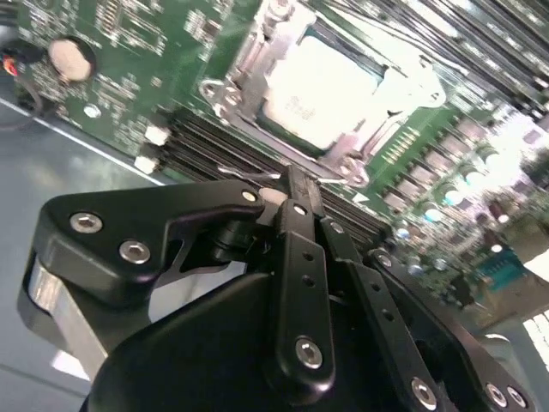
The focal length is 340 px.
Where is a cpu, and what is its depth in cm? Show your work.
Pixel: (319, 88)
Endpoints: (276, 66), (358, 122)
Span in pixels = √((358 - 276)² + (122 - 66)²) = 99 px
Physical span ≈ 4.8 cm
Depth = focal length × physical span / span in pixels = 340 × 4.8 / 99 = 16.5 cm
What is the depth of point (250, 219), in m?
0.11
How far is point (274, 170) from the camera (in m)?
0.19
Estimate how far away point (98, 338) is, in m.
0.06
